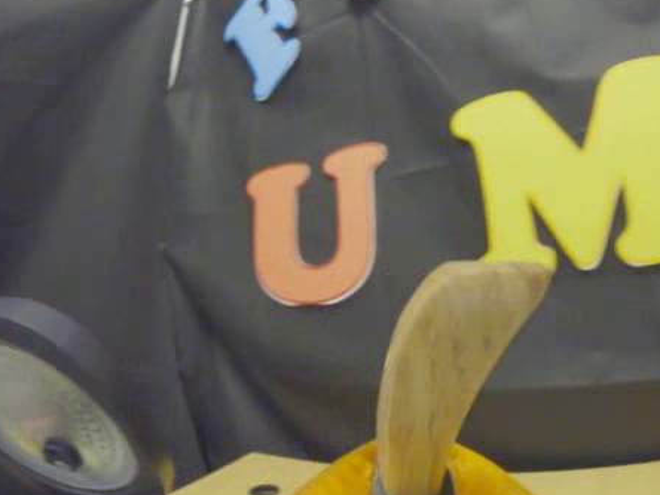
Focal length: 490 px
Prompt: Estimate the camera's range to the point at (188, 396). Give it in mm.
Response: ~1106 millimeters

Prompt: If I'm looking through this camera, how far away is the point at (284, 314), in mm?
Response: ~943 millimeters

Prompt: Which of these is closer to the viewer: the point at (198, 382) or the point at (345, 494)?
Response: the point at (345, 494)

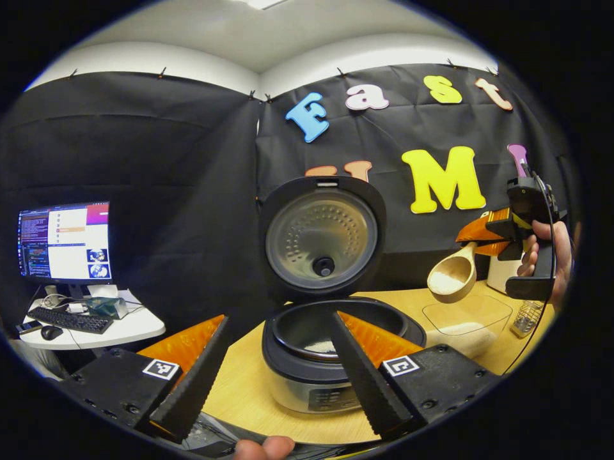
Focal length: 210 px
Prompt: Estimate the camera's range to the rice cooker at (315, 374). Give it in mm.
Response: ~155 millimeters

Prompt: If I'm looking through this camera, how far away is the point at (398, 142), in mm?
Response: ~698 millimeters

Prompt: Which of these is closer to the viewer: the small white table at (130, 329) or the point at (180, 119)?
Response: the small white table at (130, 329)

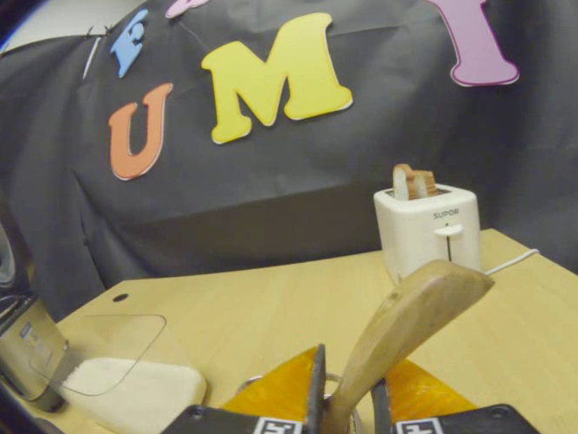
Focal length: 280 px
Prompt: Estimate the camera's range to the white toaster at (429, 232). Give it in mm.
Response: ~356 millimeters

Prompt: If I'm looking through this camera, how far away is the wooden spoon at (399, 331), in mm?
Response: ~83 millimeters

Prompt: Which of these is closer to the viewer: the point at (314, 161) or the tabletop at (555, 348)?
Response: the tabletop at (555, 348)

